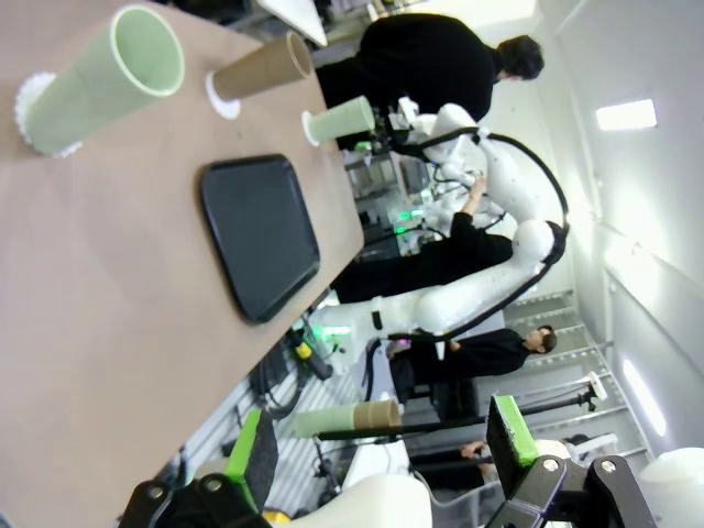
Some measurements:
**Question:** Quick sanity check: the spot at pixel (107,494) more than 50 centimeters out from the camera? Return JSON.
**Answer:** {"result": false}

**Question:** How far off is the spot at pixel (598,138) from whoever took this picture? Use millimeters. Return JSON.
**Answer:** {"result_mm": 3143}

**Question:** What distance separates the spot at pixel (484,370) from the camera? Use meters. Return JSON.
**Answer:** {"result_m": 2.351}

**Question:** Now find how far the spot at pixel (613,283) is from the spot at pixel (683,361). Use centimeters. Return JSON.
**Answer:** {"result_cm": 139.5}

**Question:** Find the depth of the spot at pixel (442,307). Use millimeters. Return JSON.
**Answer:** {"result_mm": 1048}

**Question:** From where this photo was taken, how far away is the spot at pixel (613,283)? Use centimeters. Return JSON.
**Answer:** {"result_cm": 347.6}

